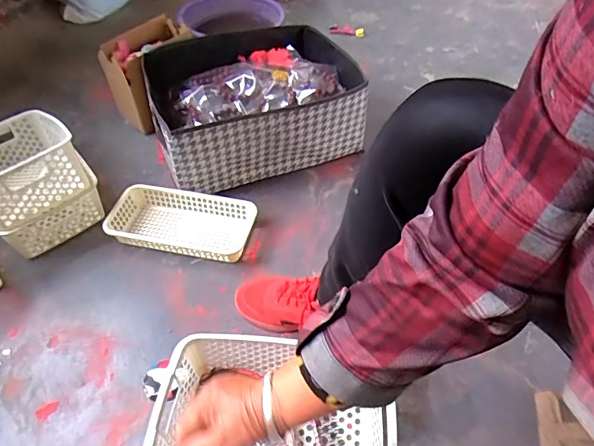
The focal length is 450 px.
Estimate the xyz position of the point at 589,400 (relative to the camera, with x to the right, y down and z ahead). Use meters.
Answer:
(0.198, 0.119, 0.295)

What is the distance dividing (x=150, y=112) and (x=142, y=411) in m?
0.68

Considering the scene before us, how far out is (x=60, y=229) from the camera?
87.8 centimetres

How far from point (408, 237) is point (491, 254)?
0.07 metres

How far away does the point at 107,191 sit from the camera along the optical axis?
96.3cm

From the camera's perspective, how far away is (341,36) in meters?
1.40

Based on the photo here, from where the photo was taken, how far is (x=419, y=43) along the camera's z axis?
1.39 meters

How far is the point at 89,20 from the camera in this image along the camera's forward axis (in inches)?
62.22

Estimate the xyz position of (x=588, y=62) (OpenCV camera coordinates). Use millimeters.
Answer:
(128, -70, 191)

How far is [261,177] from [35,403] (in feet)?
1.86

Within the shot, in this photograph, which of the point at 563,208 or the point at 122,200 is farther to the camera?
the point at 122,200

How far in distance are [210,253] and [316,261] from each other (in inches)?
7.84

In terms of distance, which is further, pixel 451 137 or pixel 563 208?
pixel 451 137

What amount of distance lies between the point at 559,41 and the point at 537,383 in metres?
0.60

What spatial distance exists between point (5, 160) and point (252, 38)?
0.61 meters

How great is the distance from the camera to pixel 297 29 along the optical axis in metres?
1.05

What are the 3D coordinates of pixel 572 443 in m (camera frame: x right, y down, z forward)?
(0.370, 0.296, 0.588)

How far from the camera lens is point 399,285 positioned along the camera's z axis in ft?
1.13

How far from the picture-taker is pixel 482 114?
37.1 cm

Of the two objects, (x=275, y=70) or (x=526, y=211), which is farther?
(x=275, y=70)

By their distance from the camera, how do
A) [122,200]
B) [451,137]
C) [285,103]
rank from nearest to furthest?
[451,137], [122,200], [285,103]

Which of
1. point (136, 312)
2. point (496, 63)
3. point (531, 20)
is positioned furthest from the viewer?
point (531, 20)

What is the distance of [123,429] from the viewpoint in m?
0.64
